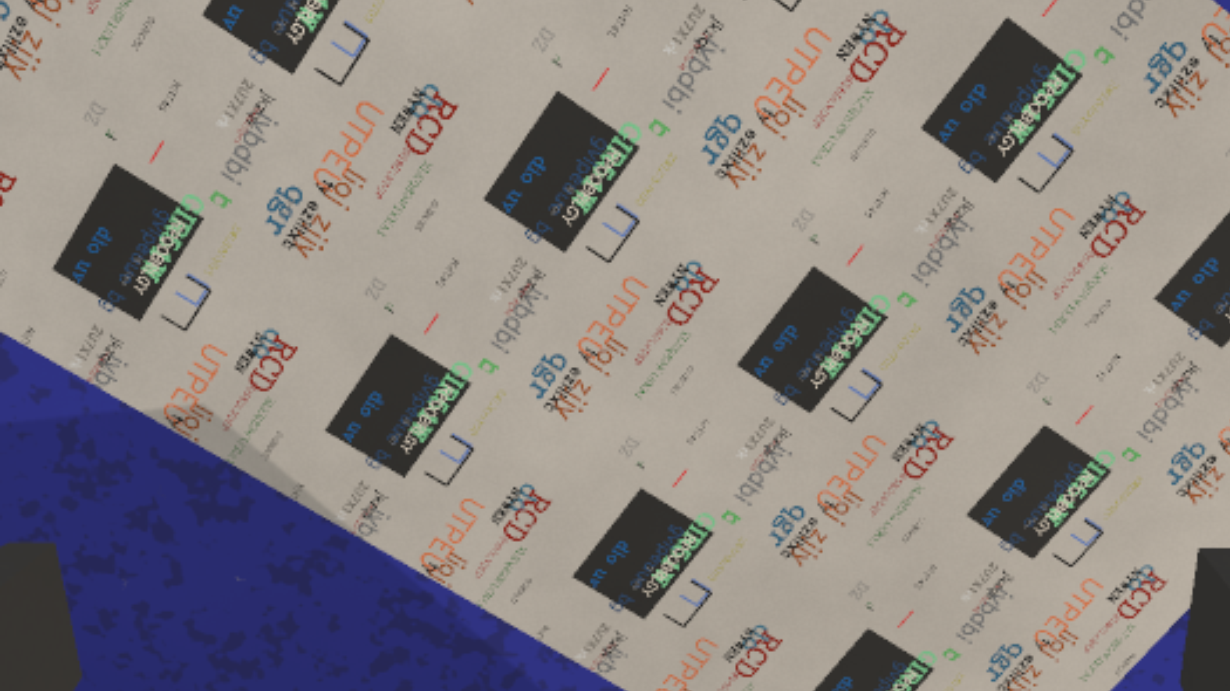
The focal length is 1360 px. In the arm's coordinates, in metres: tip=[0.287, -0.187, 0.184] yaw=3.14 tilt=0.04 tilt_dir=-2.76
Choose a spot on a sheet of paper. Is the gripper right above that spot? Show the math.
Sheet of paper: pixel (713, 254)
Spot straight below the gripper: (672, 123)
Gap right in the picture ≈ 0.008 m
Gap up in the picture ≈ -0.029 m
Picture right, in the arm's axes = (cos(yaw), sin(yaw)) = (cos(3.14), sin(3.14)) = (-1.000, 0.002)
Picture up, in the arm's axes = (-sin(yaw), cos(yaw)) = (-0.002, -1.000)
Move = gap right * picture right + gap up * picture up = 0.008 * (-1.000, 0.002) + (-0.029) * (-0.002, -1.000) = (-0.008, 0.029) m
New position = tip + move = (0.287, -0.187) + (-0.008, 0.029) = (0.279, -0.158) m
Distance to move = sqrt((-0.008)^2 + 0.029^2) = 0.030 m
Lined up (within 0.02 m)? 0.030 >= 0.02, so no
